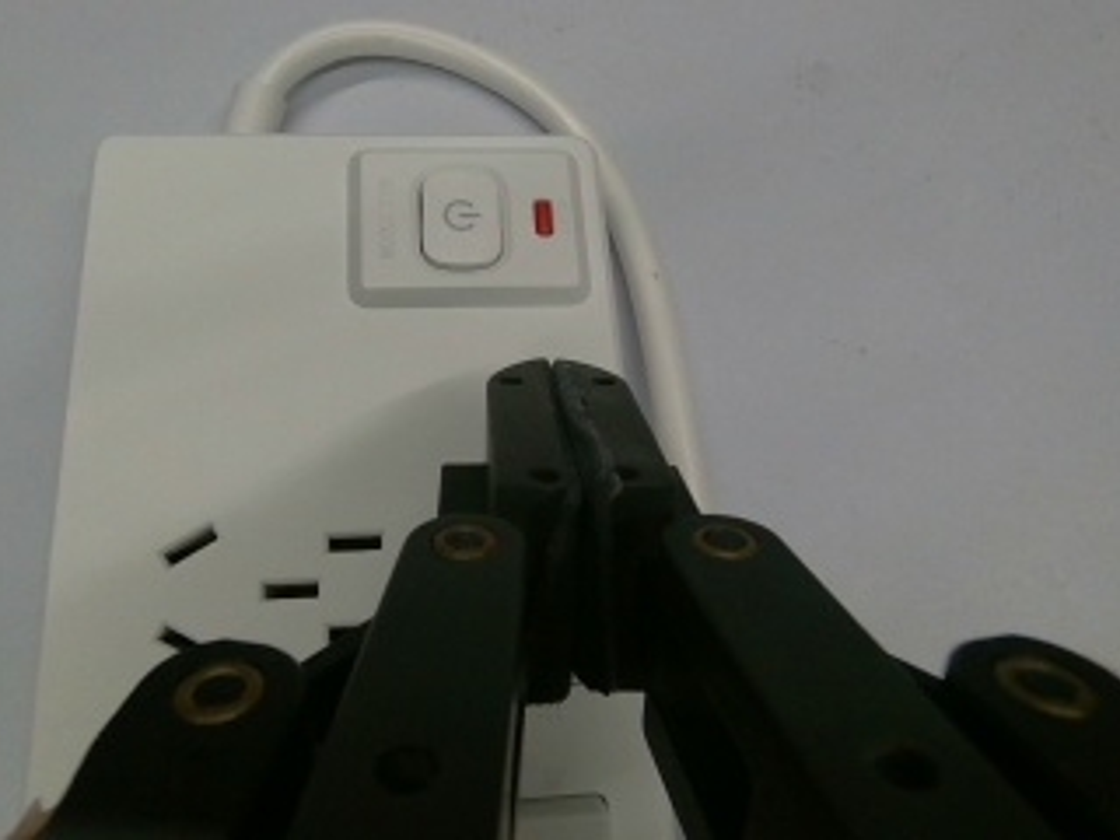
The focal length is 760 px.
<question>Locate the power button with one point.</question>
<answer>(460,222)</answer>
